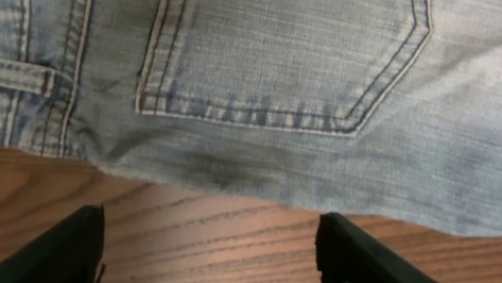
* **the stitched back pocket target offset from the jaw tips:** Right by 0.038 m; up by 0.031 m; forward by 0.097 m
